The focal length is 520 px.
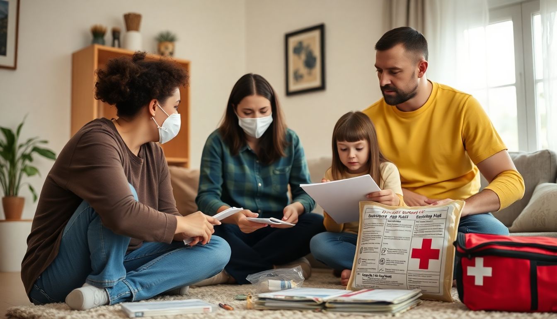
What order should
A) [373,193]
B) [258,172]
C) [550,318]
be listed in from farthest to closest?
[258,172] > [373,193] > [550,318]

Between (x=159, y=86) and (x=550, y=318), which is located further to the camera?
(x=159, y=86)

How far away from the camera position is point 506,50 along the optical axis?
10.7 feet

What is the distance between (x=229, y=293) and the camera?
1867mm

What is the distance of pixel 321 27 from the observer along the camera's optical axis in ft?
13.7

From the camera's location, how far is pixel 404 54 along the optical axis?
2.06 meters

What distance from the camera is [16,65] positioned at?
3633mm

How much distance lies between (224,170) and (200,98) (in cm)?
226

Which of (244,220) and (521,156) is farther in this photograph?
(521,156)

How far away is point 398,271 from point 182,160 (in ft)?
8.88

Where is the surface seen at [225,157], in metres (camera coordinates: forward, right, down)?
(2.36, -0.24, -0.01)

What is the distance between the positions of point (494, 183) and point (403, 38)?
0.67 metres

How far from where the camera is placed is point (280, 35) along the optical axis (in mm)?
4520

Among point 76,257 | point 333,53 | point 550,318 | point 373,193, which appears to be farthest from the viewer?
point 333,53

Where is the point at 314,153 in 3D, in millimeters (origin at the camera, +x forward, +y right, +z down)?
(4215, 290, -49)

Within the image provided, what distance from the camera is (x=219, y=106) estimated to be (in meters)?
4.64

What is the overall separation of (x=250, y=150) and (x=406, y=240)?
99 centimetres

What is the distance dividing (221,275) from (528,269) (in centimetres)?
124

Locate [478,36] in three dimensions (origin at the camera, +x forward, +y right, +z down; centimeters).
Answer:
(330, 127, -78)

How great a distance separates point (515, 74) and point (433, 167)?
5.18 ft

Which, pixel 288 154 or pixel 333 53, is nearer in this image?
pixel 288 154

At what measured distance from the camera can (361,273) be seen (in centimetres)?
167

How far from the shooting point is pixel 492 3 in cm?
336
